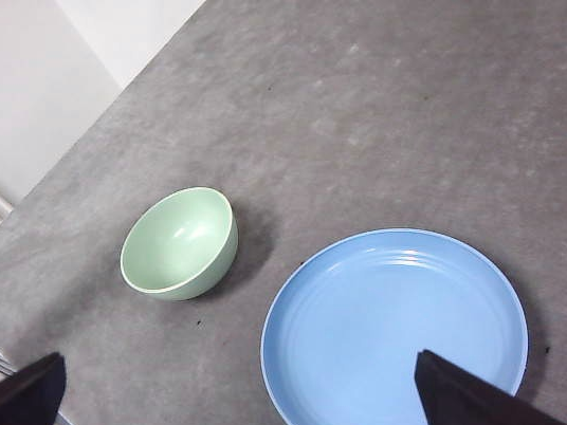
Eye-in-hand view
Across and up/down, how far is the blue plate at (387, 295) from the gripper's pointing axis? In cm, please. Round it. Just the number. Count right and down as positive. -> [13, 11]
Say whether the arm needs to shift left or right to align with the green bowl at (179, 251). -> left
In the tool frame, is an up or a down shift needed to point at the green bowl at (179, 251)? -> down
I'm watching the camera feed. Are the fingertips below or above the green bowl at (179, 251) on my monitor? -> below
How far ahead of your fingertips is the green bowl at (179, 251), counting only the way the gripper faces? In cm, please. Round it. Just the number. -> 41
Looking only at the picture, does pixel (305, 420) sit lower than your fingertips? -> yes
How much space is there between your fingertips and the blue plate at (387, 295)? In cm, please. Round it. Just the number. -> 31
